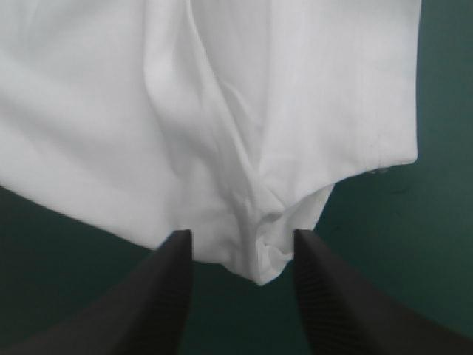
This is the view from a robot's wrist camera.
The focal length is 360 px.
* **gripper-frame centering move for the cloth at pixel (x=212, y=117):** left by 1.2cm, up by 3.3cm
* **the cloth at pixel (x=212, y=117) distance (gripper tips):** 6.8cm
